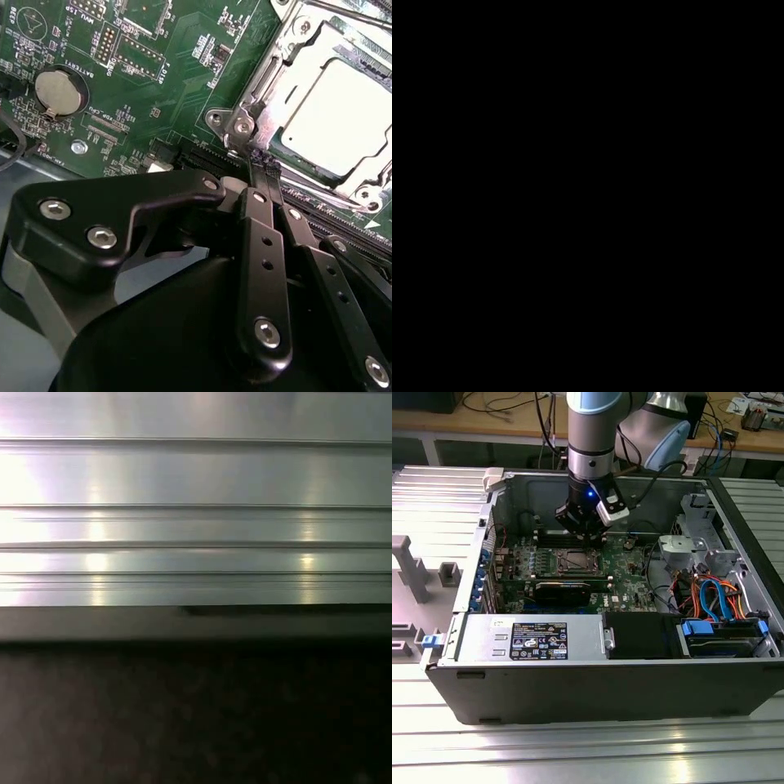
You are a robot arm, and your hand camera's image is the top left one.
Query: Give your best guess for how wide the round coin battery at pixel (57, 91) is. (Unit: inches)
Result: About 0.9 in.
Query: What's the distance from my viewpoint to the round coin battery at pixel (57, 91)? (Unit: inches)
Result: About 5.5 in.
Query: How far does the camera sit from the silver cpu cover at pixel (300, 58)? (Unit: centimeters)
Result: About 12.8 cm.
